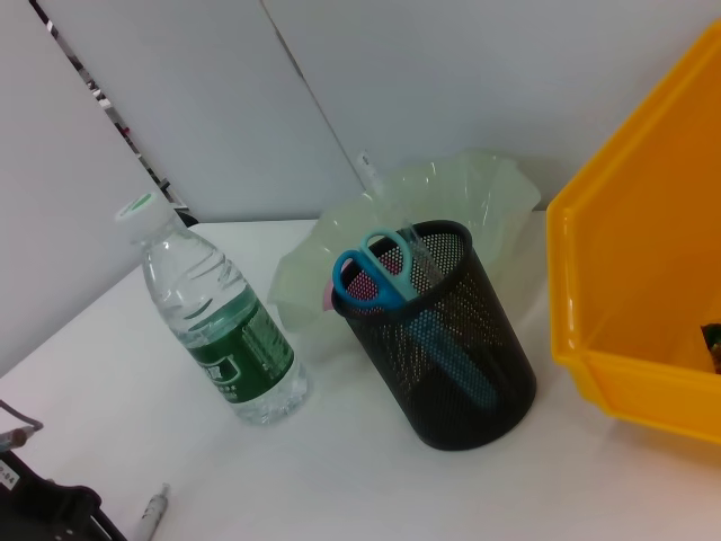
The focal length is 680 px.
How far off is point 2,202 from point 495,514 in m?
0.769

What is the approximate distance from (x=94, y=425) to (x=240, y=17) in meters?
0.402

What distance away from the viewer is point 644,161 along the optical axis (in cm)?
33.7

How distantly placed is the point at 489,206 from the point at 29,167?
63.7 cm

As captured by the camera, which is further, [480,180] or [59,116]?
[59,116]

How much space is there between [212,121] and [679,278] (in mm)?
589

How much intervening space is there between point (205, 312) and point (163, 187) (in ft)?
1.995

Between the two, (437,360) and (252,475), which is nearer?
(437,360)

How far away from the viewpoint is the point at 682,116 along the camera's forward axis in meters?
0.352

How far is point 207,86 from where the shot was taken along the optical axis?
76.0cm

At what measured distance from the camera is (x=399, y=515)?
0.369m

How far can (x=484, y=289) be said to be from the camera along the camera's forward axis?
360 mm

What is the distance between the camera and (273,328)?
1.580 feet

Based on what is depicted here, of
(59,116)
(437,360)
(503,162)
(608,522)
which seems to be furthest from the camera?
(59,116)

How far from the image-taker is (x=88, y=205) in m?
0.935

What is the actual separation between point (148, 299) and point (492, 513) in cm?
60.1

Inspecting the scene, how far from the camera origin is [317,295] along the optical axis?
555 millimetres

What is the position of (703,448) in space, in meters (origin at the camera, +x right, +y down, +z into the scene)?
(0.154, 0.081, 0.317)

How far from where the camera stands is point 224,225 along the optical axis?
0.940 m

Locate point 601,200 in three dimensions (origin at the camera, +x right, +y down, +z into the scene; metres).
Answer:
(0.108, -0.034, 0.318)

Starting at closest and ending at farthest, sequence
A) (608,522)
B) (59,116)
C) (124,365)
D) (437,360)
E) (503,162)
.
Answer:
(608,522), (437,360), (503,162), (124,365), (59,116)

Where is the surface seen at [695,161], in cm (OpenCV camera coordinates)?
(17.2, -5.8, 36.3)

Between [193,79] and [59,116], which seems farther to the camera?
[59,116]
